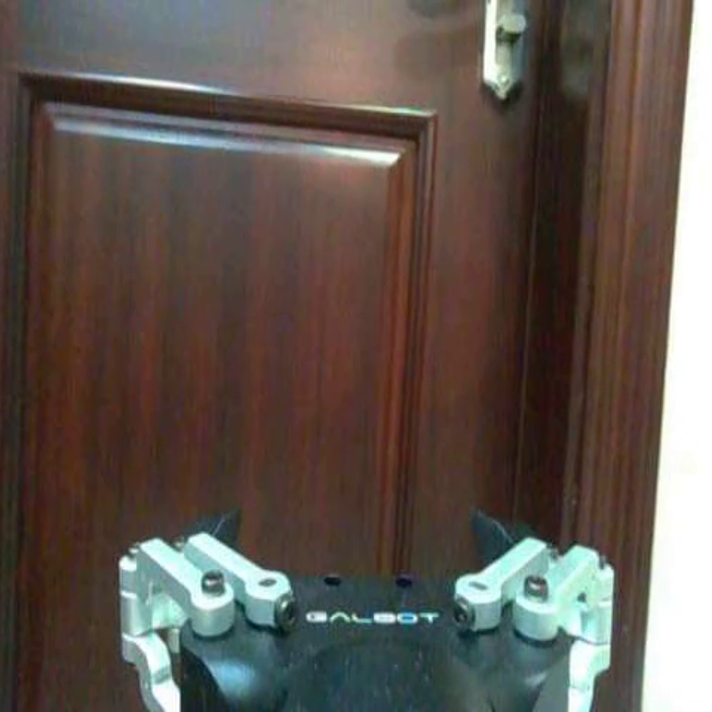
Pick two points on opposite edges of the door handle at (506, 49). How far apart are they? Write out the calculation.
Real span ≈ 4.4 cm
Opposite edges: (482, 49), (524, 50)
Apparent span = √((524 − 482)² + (50 − 49)²) = 42 px
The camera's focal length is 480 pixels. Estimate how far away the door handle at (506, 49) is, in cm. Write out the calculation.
Distance from the camera = focal length × real span / apparent span = 480 × 4.4 / 42 = 50.3 cm
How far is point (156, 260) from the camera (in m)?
0.505
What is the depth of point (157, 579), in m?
0.139
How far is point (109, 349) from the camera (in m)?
0.504
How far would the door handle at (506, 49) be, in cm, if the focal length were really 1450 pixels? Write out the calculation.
Distance from the camera = focal length × real span / apparent span = 1450 × 4.4 / 42 = 151.9 cm
